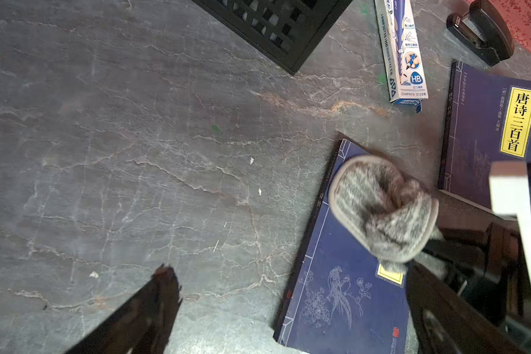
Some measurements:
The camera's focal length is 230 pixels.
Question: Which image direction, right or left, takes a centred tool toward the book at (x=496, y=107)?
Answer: right

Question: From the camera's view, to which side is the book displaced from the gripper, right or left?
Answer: right

